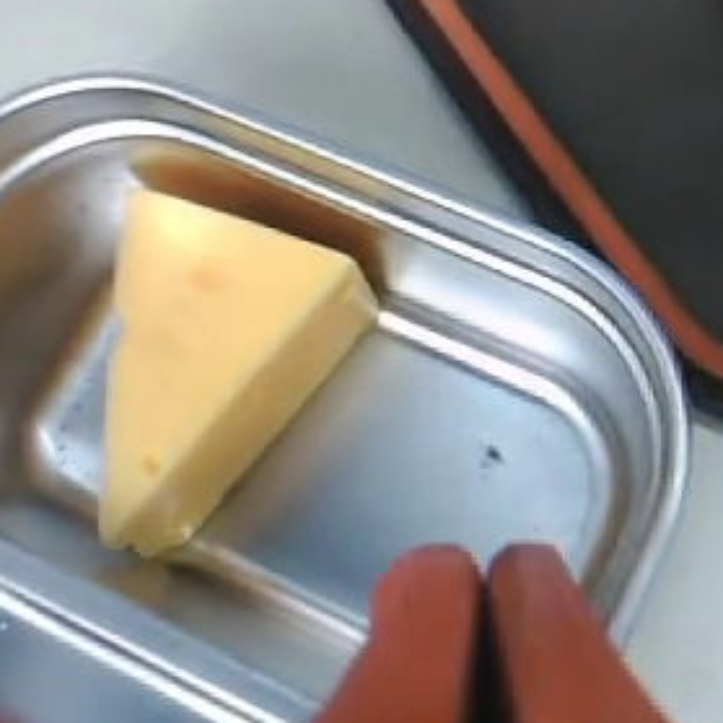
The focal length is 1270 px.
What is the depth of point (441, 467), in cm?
26.0
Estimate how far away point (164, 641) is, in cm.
21.4
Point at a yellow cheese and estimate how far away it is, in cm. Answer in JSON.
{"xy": [239, 312], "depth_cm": 24.3}
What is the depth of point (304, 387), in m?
0.260
